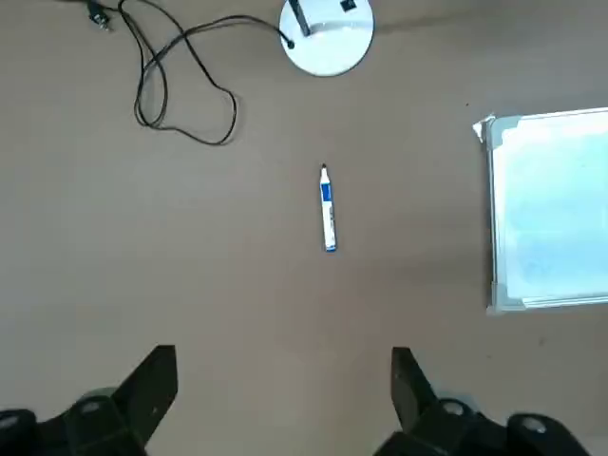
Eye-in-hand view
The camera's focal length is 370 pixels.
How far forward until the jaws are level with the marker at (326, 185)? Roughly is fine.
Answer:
Around 43 centimeters forward.
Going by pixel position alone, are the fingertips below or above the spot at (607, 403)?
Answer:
In the photo, the fingertips are above the spot at (607, 403).
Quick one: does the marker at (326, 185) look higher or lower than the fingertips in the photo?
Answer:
The marker at (326, 185) is higher in the photo.
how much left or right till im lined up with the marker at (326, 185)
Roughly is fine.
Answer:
Approximately 3 centimeters right.
